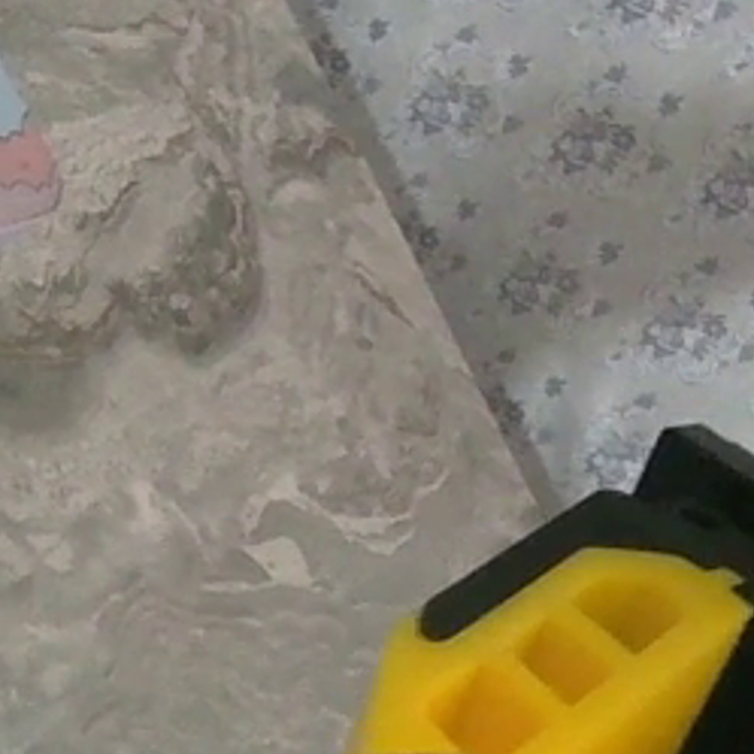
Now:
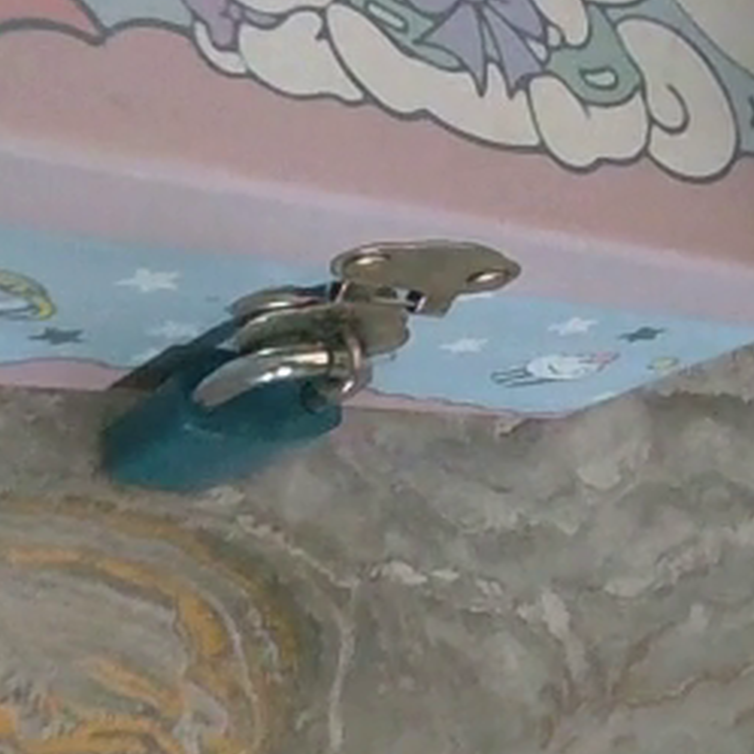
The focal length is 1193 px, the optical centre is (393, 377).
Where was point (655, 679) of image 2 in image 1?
out of view
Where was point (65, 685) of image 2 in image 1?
out of view
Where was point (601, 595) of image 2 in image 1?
out of view
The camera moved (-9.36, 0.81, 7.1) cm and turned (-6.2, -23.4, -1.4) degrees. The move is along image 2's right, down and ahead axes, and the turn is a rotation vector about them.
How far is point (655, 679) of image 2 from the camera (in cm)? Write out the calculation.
Same point in image 1: out of view, so can't triangulate
Depth ≈ 21.5 cm
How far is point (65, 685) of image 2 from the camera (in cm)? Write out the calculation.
Same point in image 1: out of view, so can't triangulate
Depth ≈ 15.6 cm
